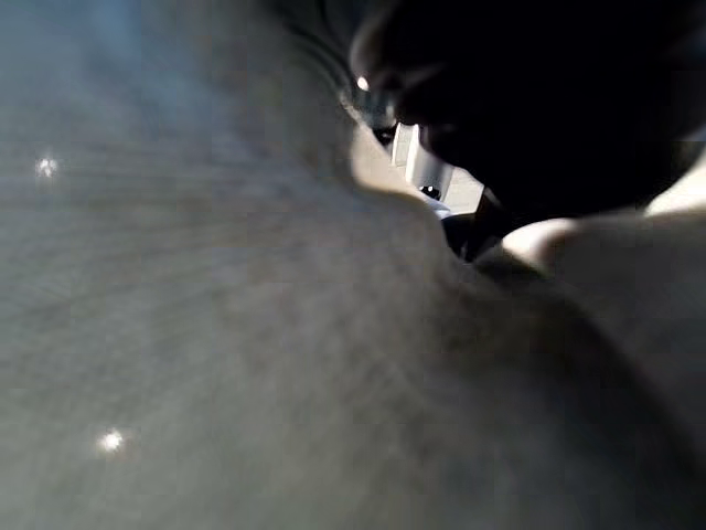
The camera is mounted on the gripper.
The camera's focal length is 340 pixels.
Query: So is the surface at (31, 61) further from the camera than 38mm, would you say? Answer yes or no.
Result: Yes.
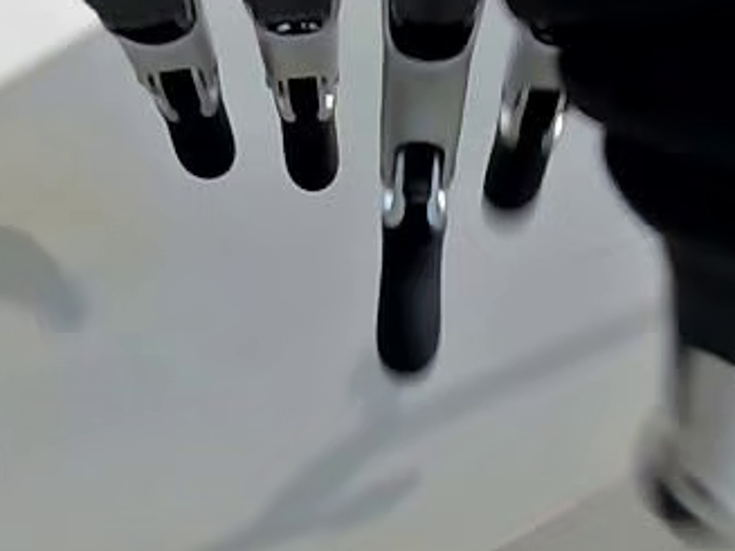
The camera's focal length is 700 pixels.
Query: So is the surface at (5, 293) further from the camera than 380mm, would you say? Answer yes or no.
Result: No.
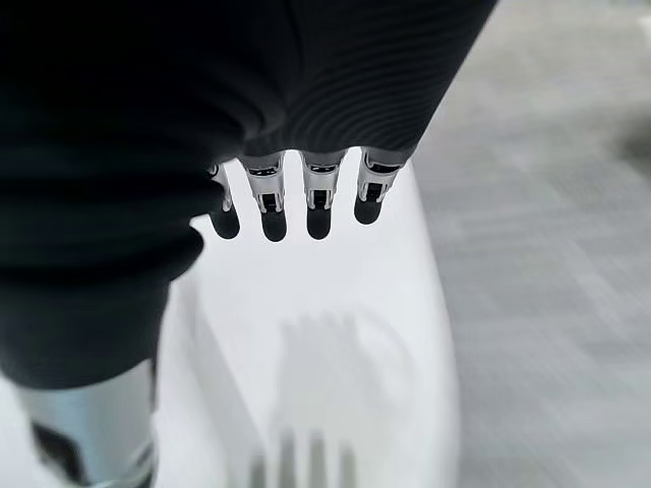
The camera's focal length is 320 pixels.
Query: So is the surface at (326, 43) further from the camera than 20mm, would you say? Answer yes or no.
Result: Yes.
